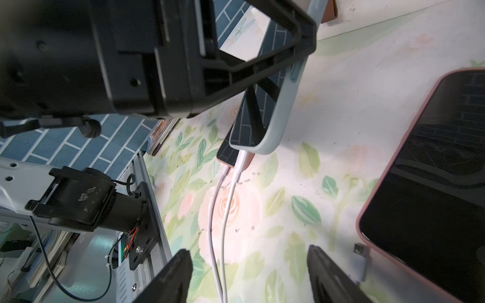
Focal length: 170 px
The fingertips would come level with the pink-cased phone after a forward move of 24 millimetres.
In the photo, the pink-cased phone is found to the right of the gripper.
